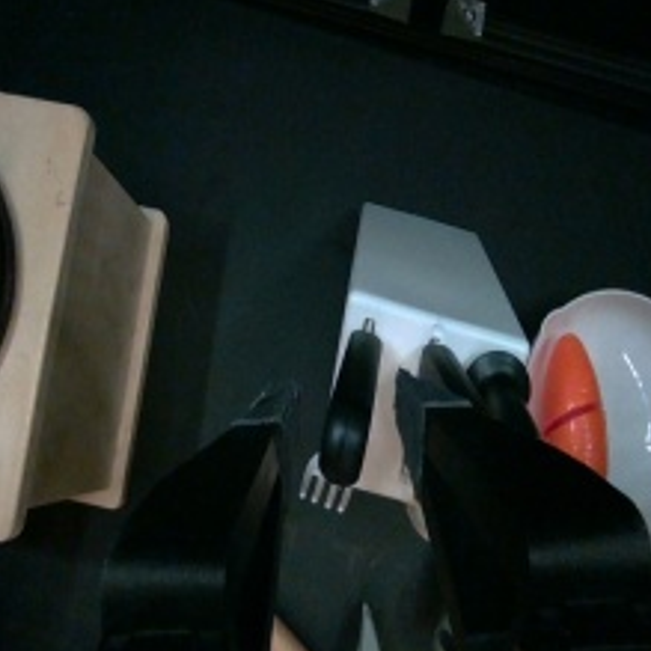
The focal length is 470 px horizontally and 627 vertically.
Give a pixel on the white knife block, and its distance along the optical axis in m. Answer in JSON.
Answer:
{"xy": [417, 337], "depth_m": 0.171}

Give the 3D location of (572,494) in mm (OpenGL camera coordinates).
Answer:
(41, -21, -77)

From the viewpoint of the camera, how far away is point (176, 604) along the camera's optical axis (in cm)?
6.9

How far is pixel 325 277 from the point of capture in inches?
11.99

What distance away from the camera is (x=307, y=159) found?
0.32 meters

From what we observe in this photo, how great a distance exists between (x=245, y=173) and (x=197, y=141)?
0.04m

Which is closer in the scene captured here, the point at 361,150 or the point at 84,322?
the point at 84,322

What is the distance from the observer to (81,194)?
212mm

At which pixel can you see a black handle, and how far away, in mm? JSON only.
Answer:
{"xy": [346, 414], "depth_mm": 121}

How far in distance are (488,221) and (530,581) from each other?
0.26m

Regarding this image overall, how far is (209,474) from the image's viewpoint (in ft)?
0.30

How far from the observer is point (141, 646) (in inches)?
2.68

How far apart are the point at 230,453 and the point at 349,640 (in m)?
0.22

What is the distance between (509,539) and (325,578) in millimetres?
226

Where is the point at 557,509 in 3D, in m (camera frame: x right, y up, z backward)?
(0.037, -0.022, -0.075)

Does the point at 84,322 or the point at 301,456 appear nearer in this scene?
the point at 84,322

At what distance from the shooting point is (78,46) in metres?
0.34

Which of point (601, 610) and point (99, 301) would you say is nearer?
point (601, 610)

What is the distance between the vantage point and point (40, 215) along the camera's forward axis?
204 millimetres
